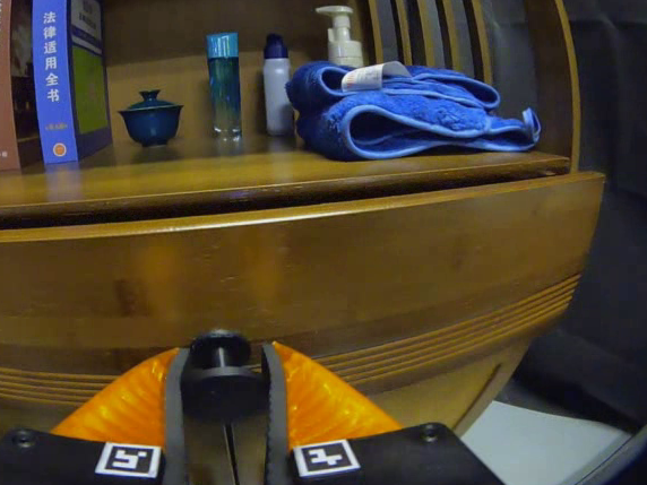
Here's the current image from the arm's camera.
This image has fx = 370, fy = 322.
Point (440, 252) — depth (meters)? Looks like 0.168 meters.
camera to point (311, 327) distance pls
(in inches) Approximately 6.3 inches.
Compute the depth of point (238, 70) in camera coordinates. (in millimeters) The depth is 368 millimeters.
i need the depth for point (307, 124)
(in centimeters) 28.9 centimeters, roughly.
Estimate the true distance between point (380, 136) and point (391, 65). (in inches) Looks like 2.5 inches.
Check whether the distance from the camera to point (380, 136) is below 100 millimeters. No
